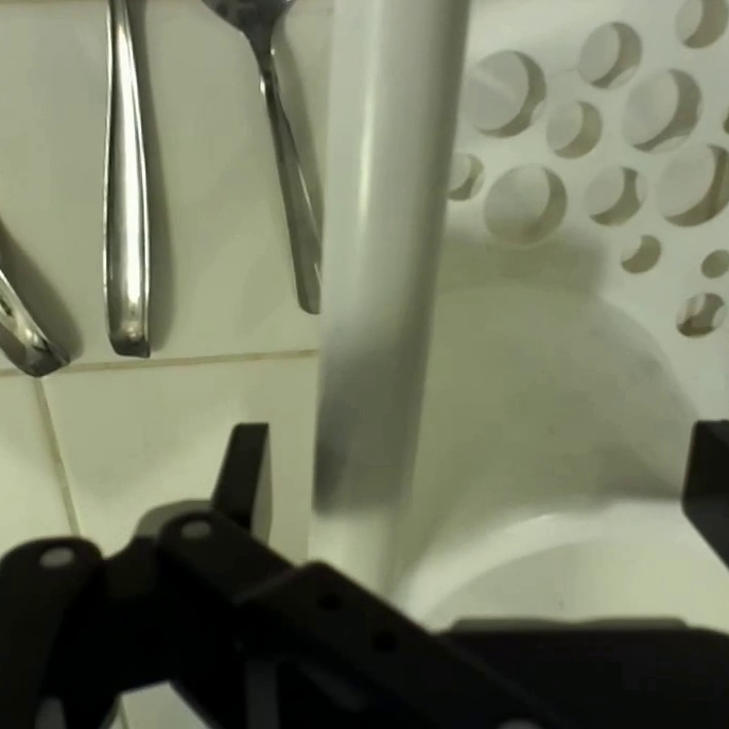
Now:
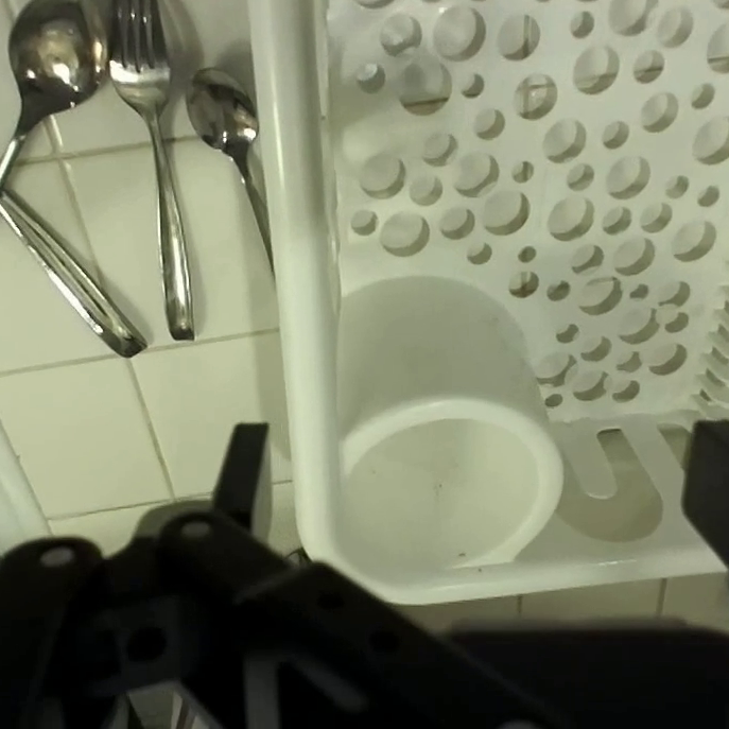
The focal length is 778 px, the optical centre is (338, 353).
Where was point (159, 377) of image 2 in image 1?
[87, 415]
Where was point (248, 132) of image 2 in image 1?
out of view
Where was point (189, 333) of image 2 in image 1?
[142, 347]
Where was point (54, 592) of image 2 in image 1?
on the gripper
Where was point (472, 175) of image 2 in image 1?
[646, 116]
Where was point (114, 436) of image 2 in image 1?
[6, 505]
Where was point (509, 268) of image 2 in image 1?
[684, 286]
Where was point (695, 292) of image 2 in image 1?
out of view
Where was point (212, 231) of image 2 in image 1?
[198, 169]
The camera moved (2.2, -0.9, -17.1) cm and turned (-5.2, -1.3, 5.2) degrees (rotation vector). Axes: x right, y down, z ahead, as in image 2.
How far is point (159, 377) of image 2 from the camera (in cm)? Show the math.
In image 1: (87, 415)
Lens distortion: small
Corrected for the turn = (87, 415) rotated by (5.2, 1.3, -5.2) degrees = (111, 366)
Shift in x = 111 - 159 = -48 px
Pixels from centre = 111 - 338 = -227 px
Depth = (focal length * move right - pixels from centre * move ahead) / shift = (778 * 2.2 - (-227) * (-17.1)) / (-48) = (1711.6 - 3881.7) / (-48) = -2170.1 / (-48) = 45.2 cm
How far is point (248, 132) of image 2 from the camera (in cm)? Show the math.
In image 1: out of view, so can't triangulate
Estimated depth: about 35.5 cm
